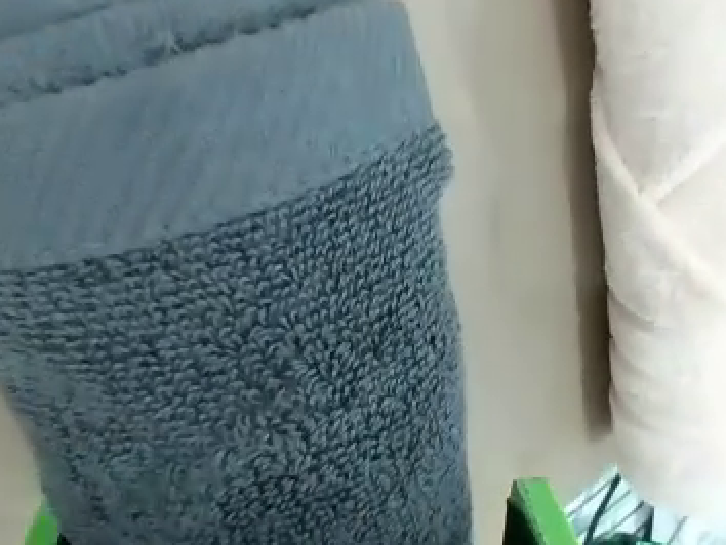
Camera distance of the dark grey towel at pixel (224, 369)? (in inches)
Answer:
Depth: 3.7 in.
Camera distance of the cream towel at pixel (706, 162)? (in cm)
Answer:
It's 19.2 cm away.
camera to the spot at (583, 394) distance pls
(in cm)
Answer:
About 26.4 cm from the camera.
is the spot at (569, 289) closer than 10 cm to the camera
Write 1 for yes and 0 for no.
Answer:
0
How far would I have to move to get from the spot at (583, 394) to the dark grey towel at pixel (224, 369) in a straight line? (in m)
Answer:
They're about 0.200 m apart.
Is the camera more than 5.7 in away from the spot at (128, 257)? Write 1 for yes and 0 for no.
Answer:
0
